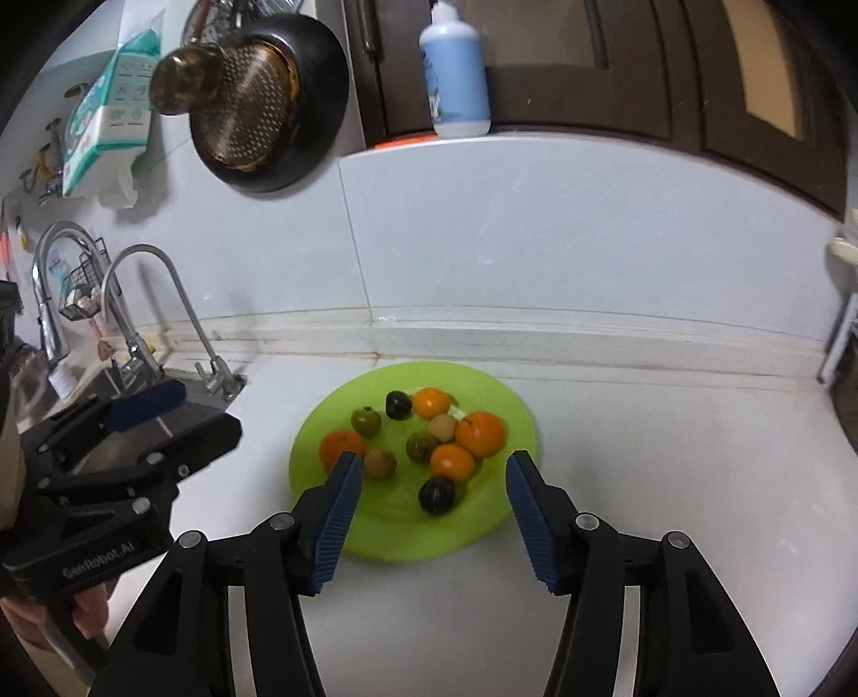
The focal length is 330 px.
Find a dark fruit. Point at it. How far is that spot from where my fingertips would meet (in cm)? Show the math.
Where the fingertips would meet: pixel (436, 460), depth ≈ 12.9 cm
Dark fruit: pixel (436, 497), depth ≈ 22.4 cm
Forward = object depth − fingertip depth = 22.4 − 12.9 = 9.5 cm
Right of the fingertips ≈ 0.1 cm
Down from the fingertips ≈ 5.5 cm
Distance = √(forward² + right² + down²) = √(9.5² + 0.1² + 5.5²) = 11.0 cm
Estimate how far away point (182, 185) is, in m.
0.32
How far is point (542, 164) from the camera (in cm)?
25.1
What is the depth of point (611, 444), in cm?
26.9
